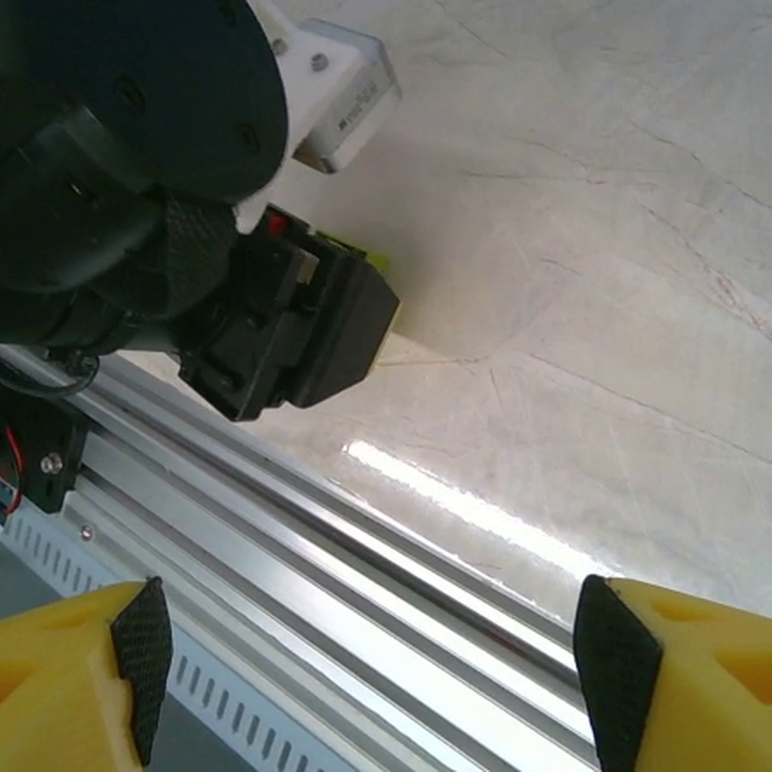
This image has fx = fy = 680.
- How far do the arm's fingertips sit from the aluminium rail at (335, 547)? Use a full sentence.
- The straight-line distance between the gripper tips and the aluminium rail at (335, 547) is 9.6 in.
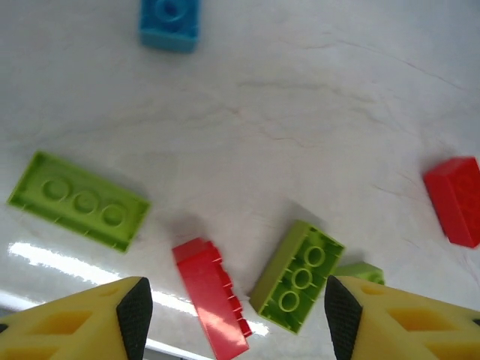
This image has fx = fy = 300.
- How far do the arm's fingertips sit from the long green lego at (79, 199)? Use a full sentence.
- The straight-line distance between the gripper tips and the long green lego at (79, 199) is 4.3 in.
